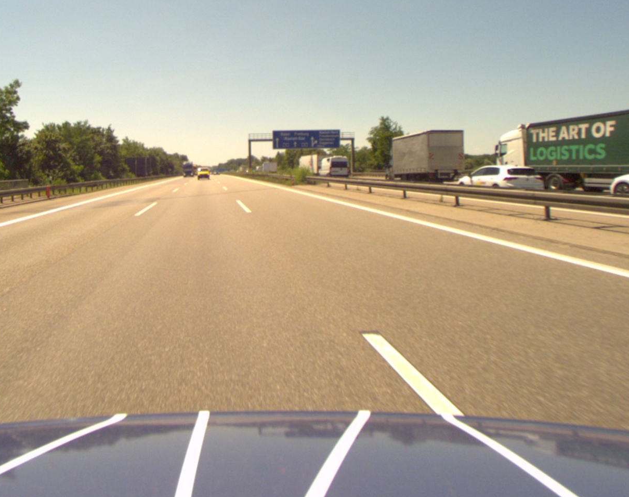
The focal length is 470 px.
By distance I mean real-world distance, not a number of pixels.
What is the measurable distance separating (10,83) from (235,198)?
74.3 ft

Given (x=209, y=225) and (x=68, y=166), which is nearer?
(x=209, y=225)

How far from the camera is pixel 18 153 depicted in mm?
32085

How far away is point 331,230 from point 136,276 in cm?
591

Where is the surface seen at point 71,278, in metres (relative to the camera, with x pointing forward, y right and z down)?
(6.80, -3.76, 0.52)

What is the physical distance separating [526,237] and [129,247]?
26.3 feet

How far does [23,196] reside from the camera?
891 inches

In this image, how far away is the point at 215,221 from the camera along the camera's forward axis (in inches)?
552

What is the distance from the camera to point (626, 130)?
2473cm

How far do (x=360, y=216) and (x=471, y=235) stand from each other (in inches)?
169

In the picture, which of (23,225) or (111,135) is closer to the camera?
(23,225)

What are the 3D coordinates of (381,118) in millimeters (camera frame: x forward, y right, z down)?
(81891, 10251, -22040)

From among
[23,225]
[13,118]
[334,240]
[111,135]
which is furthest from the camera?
[111,135]

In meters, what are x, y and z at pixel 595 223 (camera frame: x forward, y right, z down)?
(13.01, 6.28, -0.72)

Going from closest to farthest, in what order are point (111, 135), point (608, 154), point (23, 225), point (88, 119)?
1. point (23, 225)
2. point (608, 154)
3. point (88, 119)
4. point (111, 135)

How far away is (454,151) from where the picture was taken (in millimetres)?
32417

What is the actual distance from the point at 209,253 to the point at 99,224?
21.2 feet

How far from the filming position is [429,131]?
34.2 meters

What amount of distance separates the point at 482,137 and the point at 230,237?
25847mm

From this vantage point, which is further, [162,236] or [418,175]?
[418,175]

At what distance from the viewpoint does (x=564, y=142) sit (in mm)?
28162

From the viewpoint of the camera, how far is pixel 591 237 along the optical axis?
34.8 feet

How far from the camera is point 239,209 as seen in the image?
704 inches
